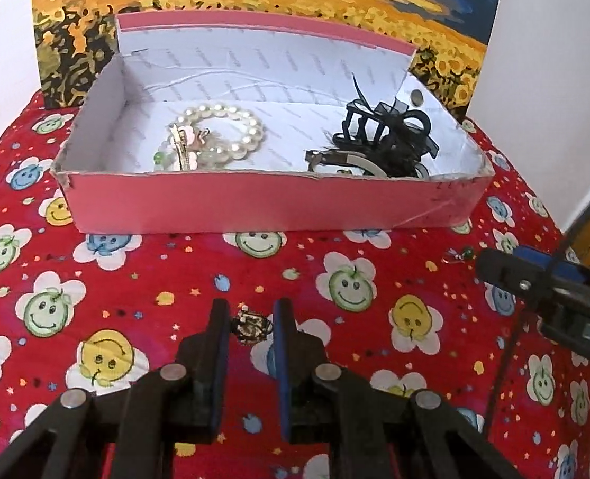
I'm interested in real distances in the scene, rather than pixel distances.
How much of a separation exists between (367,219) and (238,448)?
0.145 m

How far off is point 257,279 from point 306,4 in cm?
24.5

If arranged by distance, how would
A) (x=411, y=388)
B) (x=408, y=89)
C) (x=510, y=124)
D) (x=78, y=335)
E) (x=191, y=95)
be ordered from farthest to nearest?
(x=510, y=124) > (x=408, y=89) > (x=191, y=95) > (x=411, y=388) > (x=78, y=335)

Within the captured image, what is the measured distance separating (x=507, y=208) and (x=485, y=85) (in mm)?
238

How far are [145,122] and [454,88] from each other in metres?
0.346

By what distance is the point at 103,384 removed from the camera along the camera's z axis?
0.114 metres

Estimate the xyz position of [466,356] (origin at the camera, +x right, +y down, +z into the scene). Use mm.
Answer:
(103, 68, 163)

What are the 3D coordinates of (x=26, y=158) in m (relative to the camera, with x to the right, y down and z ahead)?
(-0.209, -0.064, 0.184)

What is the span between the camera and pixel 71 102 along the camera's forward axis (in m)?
0.238

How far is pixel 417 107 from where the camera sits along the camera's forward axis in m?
0.286

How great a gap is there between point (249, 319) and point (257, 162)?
0.131m

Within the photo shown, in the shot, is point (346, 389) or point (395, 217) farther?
point (395, 217)

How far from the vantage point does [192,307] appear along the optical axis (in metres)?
0.149

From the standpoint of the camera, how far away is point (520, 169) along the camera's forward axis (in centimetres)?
52.6

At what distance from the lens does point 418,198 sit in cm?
18.7

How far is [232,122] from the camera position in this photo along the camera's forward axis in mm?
245

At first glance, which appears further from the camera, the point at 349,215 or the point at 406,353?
the point at 349,215

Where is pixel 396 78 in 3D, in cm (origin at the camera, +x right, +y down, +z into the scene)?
(10.6, -15.9, 28.7)

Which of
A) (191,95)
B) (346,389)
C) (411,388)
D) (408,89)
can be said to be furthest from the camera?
(408,89)

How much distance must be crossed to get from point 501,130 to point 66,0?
0.614 m

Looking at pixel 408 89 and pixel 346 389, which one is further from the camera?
pixel 408 89

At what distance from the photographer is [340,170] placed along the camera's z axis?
0.771ft

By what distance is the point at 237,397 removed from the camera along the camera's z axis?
128 mm
